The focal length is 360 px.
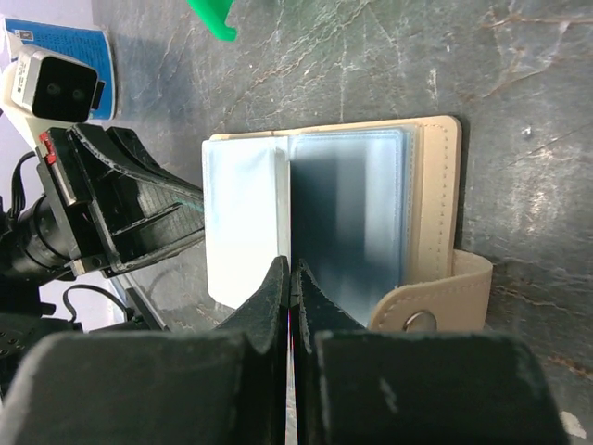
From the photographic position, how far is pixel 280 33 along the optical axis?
6.89 inches

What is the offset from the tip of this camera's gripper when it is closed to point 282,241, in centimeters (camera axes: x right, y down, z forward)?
(-0.4, -0.9, 3.7)

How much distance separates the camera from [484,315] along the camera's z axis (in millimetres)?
107

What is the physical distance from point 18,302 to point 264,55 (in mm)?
270

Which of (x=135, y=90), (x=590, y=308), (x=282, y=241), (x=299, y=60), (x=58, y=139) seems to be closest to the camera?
(x=590, y=308)

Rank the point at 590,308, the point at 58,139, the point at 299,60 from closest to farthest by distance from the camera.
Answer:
1. the point at 590,308
2. the point at 299,60
3. the point at 58,139

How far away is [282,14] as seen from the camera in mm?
172

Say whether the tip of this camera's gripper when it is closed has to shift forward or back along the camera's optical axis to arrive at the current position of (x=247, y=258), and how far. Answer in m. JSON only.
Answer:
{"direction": "forward", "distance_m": 0.052}

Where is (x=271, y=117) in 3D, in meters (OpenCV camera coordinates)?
(-0.013, -0.056, 0.190)

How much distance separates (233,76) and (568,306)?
197 millimetres

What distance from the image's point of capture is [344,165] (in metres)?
0.147

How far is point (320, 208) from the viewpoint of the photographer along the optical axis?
162 millimetres

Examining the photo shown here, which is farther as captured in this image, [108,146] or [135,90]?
[135,90]

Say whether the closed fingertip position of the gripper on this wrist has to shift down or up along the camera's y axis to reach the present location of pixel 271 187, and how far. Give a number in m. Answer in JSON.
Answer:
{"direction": "up", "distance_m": 0.036}

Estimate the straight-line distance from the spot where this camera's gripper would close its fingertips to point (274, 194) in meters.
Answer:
0.049

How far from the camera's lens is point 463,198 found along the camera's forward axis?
11.2cm

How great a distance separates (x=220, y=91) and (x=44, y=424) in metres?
0.228

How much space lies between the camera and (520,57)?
0.095 metres

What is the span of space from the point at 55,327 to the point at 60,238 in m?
0.198

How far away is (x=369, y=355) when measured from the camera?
0.033 m

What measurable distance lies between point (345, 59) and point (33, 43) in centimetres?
42.3

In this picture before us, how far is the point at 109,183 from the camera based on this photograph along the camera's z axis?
0.777 feet

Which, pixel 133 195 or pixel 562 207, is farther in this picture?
pixel 133 195

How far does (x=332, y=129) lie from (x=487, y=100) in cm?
6.4

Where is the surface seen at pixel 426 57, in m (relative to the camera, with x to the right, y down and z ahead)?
(0.042, -0.053, 0.116)

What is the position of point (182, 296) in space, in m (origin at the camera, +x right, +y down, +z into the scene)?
(-0.108, 0.069, 0.346)

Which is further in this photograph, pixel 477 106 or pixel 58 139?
pixel 58 139
